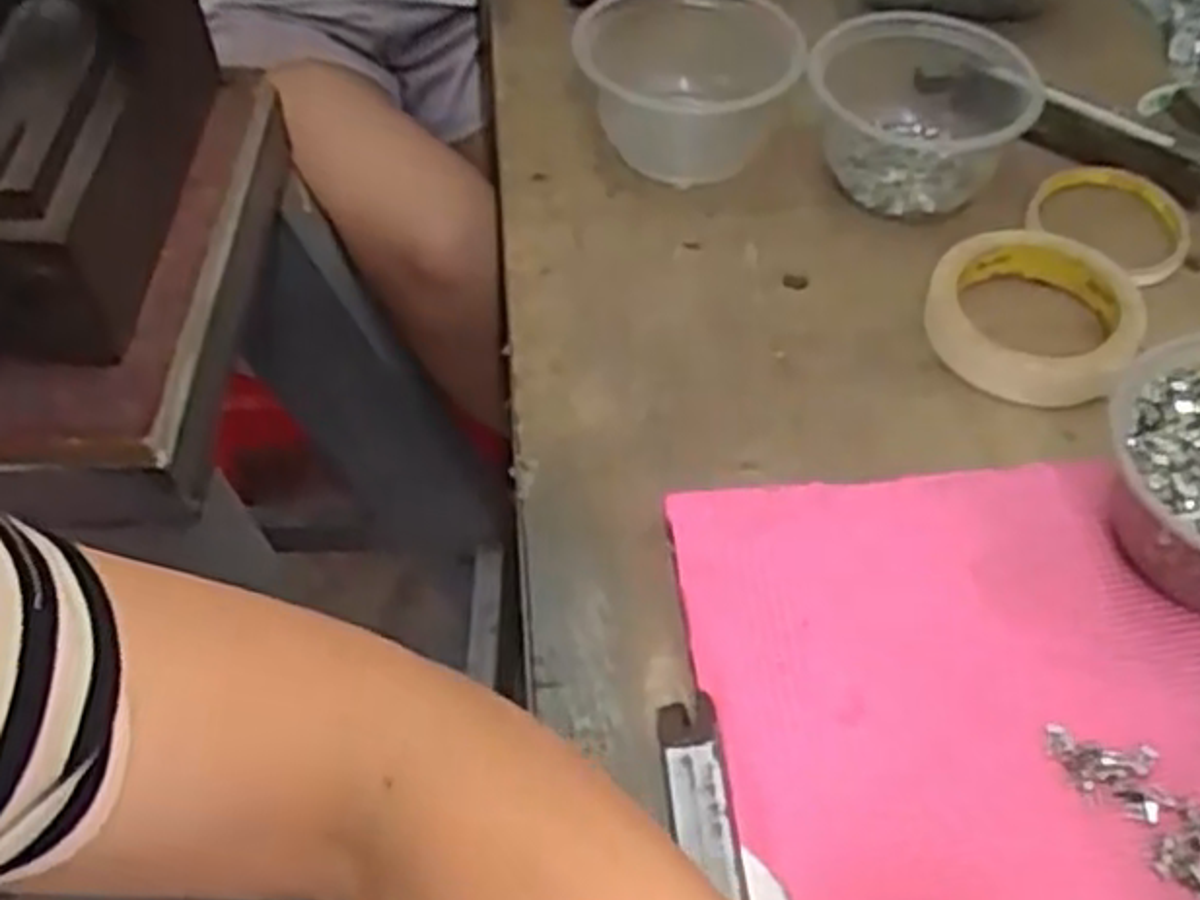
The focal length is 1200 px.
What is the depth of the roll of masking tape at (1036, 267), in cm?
56.3
